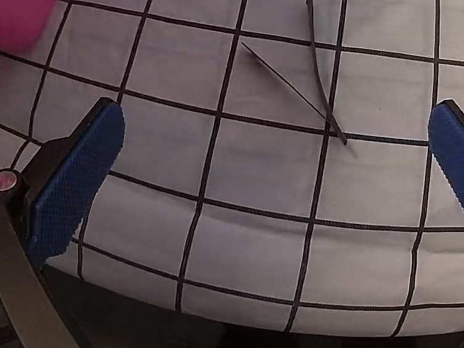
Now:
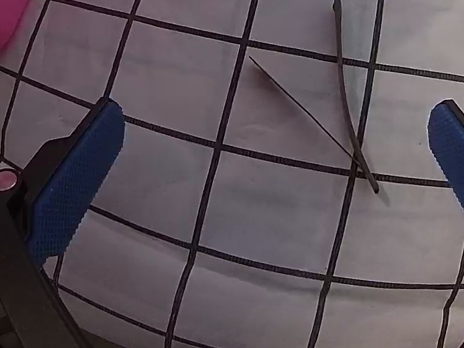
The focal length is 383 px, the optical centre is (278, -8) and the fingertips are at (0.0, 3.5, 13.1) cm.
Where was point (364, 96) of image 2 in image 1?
[333, 71]
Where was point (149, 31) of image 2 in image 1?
[160, 26]
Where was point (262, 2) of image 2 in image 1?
[250, 0]
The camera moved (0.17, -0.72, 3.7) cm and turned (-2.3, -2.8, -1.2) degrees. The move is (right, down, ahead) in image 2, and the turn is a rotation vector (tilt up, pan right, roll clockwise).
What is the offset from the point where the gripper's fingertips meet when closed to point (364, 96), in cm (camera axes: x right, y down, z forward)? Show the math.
Match in image 1: (333, 71)
Lens distortion: small
With the camera's turn undone = (333, 71) rotated by (2.3, 2.8, 1.2) degrees = (350, 57)
Disparity in y = 57 - 96 = -39 px
Pixels from centre = 57 - (-8) = 65 px
Depth = (focal length * move down - pixels from centre * move ahead) / disparity = (383 * (-0.72) - 65 * 3.7) / (-39) = (-275.76 - 240.5) / (-39) = -516.26 / (-39) = 13.2 cm
Right of the camera ~ 3.1 cm
Down from the camera ~ 3.7 cm
From the fingertips = (right, down, depth) - fingertips = (3.1, 3.7, 13.2) - (0.0, 3.5, 13.1) = (3.1, 0.2, 0.1) cm
Would the fingertips close on that exact spot? maybe
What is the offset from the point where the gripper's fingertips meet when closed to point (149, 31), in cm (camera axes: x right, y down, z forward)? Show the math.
Match in image 1: (160, 26)
Lens distortion: small
With the camera's turn undone = (160, 26) rotated by (2.3, 2.8, 1.2) degrees = (180, 8)
Disparity in x = 180 - 149 = 31 px
Pixels from centre = 180 - 278 = -98 px
Depth = (focal length * move right - pixels from centre * move ahead) / disparity = (383 * 0.17 - (-98) * 3.7) / 31 = (65.11 - (-362.6)) / 31 = 427.71 / 31 = 13.8 cm
Right of the camera ~ -4.8 cm
Down from the camera ~ 1.5 cm
From the fingertips = (right, down, depth) - fingertips = (-4.8, 1.5, 13.8) - (0.0, 3.5, 13.1) = (-4.8, -2.0, 0.7) cm
Would the fingertips close on that exact spot? maybe
